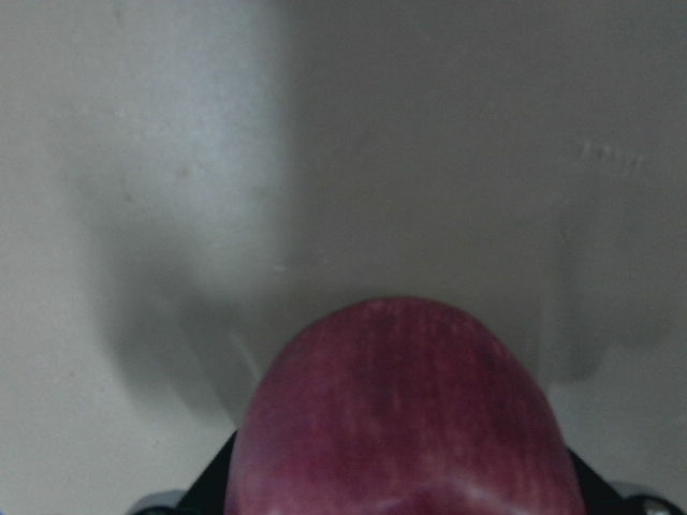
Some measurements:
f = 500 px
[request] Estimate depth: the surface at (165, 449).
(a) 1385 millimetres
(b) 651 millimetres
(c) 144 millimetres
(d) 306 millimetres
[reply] c
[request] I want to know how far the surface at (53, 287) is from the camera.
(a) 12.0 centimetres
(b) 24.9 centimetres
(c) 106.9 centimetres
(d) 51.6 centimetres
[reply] a
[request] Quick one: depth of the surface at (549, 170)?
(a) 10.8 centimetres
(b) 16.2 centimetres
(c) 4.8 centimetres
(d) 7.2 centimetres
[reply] a
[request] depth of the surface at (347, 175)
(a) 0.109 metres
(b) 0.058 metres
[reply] a
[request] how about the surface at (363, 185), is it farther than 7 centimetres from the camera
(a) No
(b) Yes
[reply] b
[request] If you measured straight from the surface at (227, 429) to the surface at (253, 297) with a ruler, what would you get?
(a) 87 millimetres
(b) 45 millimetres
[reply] b
